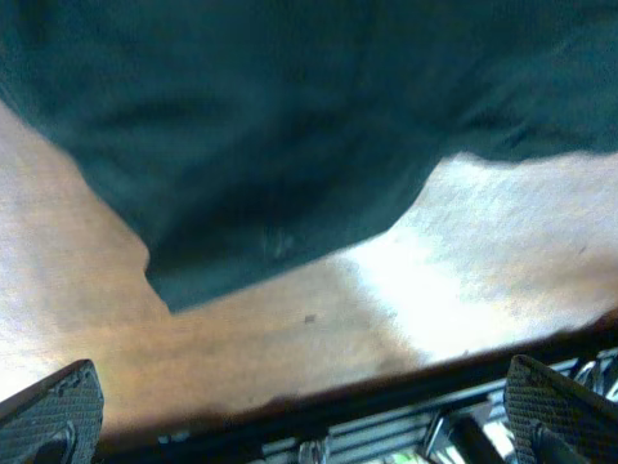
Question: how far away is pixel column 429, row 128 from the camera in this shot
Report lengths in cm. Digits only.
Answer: 17.4

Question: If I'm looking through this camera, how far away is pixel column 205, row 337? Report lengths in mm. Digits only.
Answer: 208

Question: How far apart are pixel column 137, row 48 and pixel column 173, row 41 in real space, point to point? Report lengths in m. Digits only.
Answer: 0.011

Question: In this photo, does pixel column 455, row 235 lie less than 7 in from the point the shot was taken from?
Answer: no

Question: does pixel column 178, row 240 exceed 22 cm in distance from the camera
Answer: no

